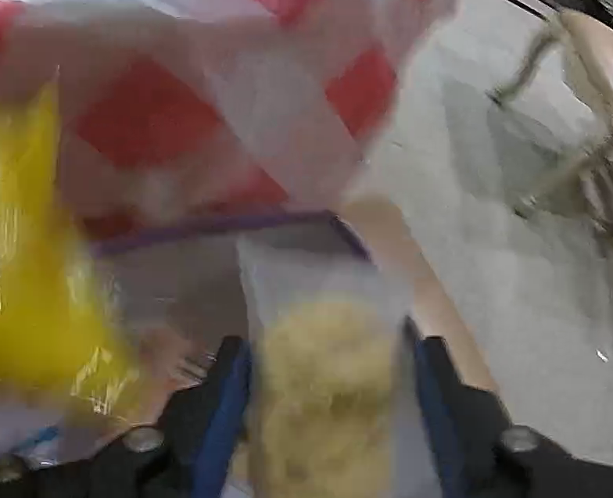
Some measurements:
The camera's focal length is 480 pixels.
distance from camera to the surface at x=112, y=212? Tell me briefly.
The distance between the lens and the surface at x=112, y=212 is 24.6 cm.
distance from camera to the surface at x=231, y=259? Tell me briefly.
The distance between the lens and the surface at x=231, y=259 is 32.1 cm.
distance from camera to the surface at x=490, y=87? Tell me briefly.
The distance between the lens and the surface at x=490, y=87 is 154.6 cm.
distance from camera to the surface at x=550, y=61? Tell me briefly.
The distance between the lens and the surface at x=550, y=61 is 185.5 cm.
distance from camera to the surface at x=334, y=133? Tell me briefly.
The distance between the lens and the surface at x=334, y=133 is 30.1 cm.
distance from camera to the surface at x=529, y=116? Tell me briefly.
The distance between the lens and the surface at x=529, y=116 is 155.5 cm.
